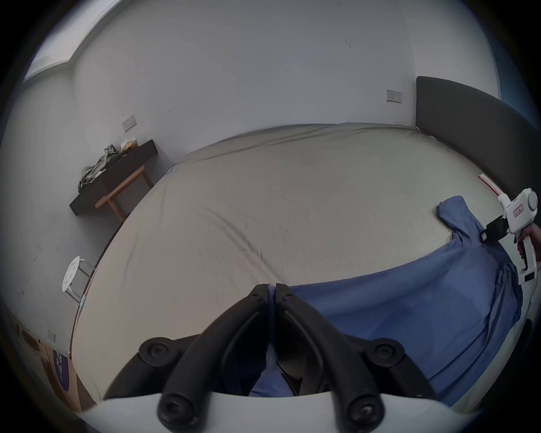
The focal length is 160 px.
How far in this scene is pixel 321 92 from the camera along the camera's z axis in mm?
855

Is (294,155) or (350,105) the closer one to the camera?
(294,155)

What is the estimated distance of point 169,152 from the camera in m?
1.107

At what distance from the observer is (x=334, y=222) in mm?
322

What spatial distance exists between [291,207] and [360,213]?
0.533 feet

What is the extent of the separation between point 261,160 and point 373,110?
1.056 meters

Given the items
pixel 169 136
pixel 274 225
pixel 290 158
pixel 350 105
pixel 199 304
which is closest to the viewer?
pixel 199 304

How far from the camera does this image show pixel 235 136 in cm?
106.4

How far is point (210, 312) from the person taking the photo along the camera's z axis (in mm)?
225

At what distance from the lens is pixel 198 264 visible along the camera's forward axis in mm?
304

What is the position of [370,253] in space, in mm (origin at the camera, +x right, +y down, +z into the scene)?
(180, 65, 250)

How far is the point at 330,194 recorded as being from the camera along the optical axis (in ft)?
1.289

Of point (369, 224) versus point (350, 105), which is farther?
point (350, 105)

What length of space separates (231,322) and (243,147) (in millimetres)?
884

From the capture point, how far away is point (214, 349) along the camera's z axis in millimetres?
45

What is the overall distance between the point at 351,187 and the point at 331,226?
0.163m

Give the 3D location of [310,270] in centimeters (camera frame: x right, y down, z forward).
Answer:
(6.6, 8.9, 25.5)

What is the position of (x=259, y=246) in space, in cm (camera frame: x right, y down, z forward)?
(-2.4, 5.9, 31.3)

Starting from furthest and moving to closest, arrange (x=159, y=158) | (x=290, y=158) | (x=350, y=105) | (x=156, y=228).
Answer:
(x=159, y=158), (x=350, y=105), (x=290, y=158), (x=156, y=228)

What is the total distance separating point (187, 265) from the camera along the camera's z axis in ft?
1.006

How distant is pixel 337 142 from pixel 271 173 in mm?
408

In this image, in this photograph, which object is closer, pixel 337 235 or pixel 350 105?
pixel 337 235

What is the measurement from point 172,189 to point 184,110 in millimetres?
745
